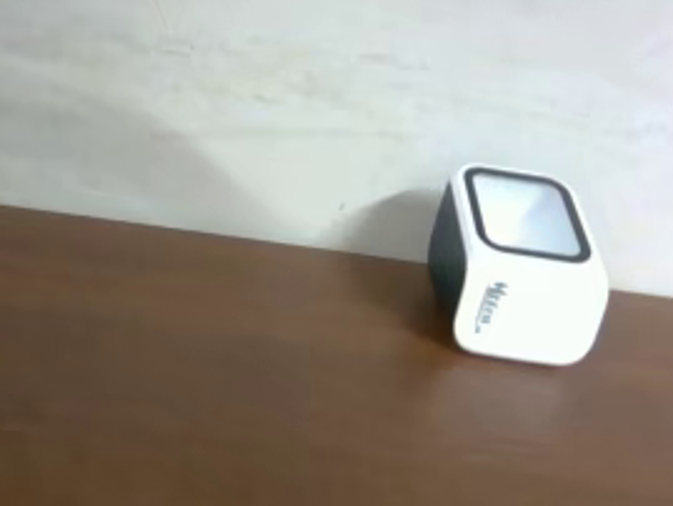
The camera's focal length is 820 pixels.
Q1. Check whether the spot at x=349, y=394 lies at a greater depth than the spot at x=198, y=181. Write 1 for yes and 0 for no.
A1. 0

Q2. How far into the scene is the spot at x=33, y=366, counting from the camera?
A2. ~420 millimeters

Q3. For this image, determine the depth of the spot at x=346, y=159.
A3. ~638 millimeters

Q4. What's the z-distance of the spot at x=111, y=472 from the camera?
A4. ~360 millimeters

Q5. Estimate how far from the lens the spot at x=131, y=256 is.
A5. ~566 millimeters

